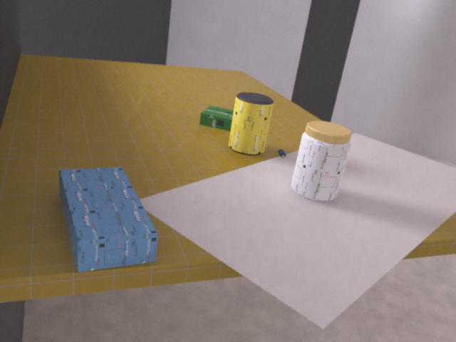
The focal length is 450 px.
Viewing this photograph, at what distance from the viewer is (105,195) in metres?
0.564

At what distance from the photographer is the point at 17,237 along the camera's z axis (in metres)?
0.522

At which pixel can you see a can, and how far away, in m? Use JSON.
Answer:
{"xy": [250, 123], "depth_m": 0.849}

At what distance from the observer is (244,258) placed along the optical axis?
550mm

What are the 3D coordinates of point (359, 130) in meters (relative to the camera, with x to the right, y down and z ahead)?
(1.117, -0.342, 3.789)

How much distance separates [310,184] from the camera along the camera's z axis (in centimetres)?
71.5

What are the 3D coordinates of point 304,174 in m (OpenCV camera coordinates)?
(0.123, 0.006, 0.717)

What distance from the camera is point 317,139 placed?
0.691m

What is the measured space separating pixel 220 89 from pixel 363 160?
22.22 inches

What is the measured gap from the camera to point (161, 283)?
52.3 centimetres

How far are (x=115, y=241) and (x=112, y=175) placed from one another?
0.158 m

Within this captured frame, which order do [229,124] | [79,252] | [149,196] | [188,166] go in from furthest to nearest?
[229,124]
[188,166]
[149,196]
[79,252]

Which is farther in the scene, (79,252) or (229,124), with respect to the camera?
(229,124)

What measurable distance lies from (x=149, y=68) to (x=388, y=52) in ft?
8.513

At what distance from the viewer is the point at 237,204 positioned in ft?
2.225

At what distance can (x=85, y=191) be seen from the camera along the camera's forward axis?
1.860 ft

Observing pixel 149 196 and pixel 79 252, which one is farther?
pixel 149 196

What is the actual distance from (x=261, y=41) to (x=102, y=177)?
3.668 m
